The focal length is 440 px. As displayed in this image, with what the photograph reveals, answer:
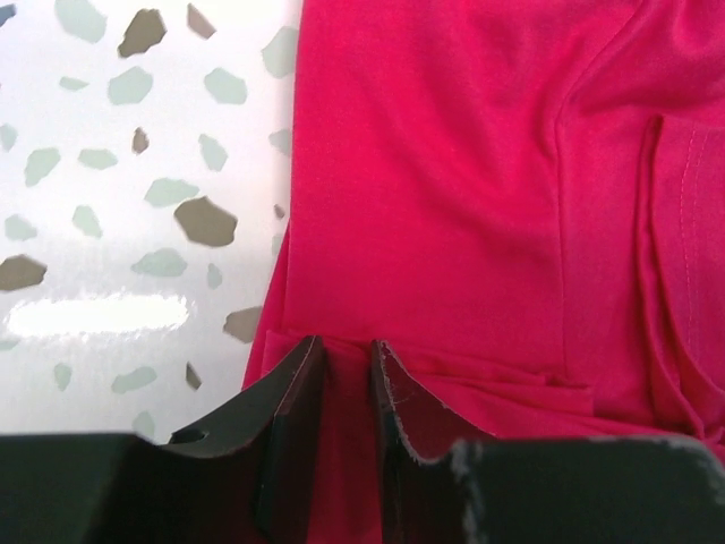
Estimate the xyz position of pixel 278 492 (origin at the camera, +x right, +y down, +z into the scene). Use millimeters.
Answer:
(-17, 41, 83)

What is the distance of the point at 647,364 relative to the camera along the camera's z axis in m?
0.18

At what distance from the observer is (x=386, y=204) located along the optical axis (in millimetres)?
164

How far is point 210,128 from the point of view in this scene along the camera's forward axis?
15.4 centimetres

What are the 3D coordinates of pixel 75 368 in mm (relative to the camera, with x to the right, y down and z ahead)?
(-95, 30, 141)

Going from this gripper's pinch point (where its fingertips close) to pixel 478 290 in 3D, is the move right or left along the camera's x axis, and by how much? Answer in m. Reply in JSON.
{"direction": "right", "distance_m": 0.049}

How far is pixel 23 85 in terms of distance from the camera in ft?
0.47

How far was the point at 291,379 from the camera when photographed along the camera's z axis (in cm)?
10.6

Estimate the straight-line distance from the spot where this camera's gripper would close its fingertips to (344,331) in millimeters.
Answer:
13

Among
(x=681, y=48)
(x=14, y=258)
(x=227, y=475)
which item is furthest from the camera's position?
(x=681, y=48)

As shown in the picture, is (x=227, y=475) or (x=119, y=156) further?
(x=119, y=156)

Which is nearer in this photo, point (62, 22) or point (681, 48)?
point (62, 22)

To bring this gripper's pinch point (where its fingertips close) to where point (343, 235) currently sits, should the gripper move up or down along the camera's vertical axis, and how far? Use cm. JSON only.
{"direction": "up", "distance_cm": 3.9}

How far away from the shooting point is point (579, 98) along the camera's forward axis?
0.570 feet

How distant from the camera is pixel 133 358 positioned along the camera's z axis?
0.14 m

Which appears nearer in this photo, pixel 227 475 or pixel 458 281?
pixel 227 475

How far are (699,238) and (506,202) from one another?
0.09m

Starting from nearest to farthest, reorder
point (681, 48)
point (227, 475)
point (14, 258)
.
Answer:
point (227, 475), point (14, 258), point (681, 48)

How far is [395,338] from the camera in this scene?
0.535 ft

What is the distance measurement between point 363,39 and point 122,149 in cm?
9.4

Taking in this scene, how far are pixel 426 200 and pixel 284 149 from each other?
55mm

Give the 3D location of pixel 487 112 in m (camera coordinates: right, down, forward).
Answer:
(0.044, -0.061, 0.166)

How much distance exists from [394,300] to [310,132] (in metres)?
0.07

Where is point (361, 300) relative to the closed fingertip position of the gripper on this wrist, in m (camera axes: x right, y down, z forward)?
(0.005, -0.015, 0.013)

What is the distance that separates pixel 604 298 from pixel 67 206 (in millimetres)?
199

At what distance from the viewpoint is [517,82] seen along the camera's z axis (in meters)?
0.17

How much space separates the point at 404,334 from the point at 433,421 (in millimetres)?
82
